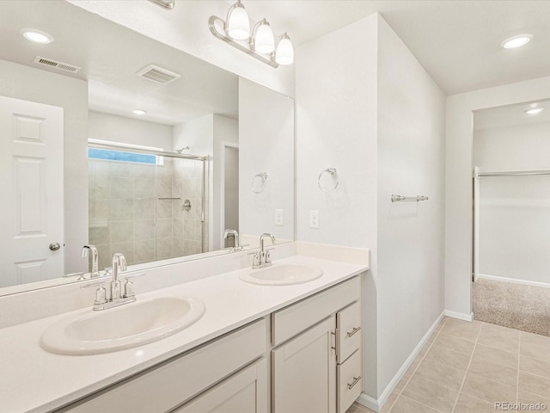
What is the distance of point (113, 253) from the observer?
1.24 metres

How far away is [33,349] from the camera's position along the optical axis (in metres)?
0.82

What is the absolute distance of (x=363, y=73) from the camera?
1.80 meters

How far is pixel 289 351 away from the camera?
1.24m

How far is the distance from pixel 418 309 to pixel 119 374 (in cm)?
235

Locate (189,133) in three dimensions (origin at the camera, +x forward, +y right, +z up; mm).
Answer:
(1529, -447, 380)

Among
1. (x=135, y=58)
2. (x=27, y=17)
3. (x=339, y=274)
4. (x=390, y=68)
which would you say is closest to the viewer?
(x=27, y=17)

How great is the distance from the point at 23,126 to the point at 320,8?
1591mm

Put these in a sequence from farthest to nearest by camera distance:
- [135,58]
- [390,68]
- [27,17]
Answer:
[390,68], [135,58], [27,17]

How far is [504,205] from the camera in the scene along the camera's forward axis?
426 cm

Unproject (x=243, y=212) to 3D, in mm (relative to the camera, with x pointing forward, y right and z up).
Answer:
(1838, -197, -35)

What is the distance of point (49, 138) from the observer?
3.55ft

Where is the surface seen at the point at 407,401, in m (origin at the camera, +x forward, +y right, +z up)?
(1.84, 0.83, -1.22)

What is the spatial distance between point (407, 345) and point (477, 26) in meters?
2.23

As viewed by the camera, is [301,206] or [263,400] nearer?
[263,400]

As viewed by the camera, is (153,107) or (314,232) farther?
(314,232)

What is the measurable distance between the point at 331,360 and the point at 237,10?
6.06 ft

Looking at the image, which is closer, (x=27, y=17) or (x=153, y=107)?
(x=27, y=17)

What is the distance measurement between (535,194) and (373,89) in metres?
3.81

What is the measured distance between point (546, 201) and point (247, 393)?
4829 mm

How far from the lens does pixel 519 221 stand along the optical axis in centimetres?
416

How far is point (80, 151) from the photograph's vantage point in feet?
3.82

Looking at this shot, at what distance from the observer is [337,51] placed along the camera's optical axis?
1926 mm
